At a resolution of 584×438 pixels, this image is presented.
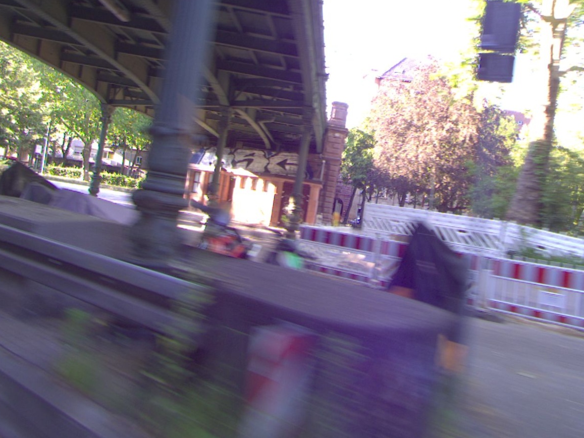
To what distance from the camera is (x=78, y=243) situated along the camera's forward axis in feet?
14.2

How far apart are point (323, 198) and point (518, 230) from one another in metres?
18.9

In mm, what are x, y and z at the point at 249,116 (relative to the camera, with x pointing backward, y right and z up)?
(-24773, -1988, 4831)

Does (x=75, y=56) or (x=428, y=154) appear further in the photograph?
(x=428, y=154)

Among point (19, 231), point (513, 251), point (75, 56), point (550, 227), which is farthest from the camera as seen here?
point (75, 56)

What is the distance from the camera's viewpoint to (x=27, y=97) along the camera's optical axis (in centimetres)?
3058

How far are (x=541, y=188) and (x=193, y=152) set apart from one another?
12331 millimetres

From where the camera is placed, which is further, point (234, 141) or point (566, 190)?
point (234, 141)

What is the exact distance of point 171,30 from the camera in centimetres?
381

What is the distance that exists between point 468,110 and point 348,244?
25.8 m

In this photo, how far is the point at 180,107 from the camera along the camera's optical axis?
3.78 meters

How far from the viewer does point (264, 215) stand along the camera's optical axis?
28218 millimetres

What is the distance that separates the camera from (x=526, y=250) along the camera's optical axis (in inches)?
448

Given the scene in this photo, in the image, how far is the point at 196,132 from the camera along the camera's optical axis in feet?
13.0

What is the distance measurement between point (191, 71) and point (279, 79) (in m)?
14.0

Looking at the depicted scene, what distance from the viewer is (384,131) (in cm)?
3732

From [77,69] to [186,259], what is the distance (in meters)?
20.6

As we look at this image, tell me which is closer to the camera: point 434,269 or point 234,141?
point 434,269

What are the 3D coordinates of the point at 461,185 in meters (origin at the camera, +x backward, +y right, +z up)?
(-32.43, 11.48, 2.13)

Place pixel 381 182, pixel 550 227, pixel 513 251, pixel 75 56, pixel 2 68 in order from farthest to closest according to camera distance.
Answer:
pixel 381 182
pixel 2 68
pixel 75 56
pixel 550 227
pixel 513 251

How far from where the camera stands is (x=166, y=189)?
3772mm

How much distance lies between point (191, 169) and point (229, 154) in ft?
105

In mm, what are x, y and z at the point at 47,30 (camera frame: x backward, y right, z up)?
(-18241, -8180, 6198)
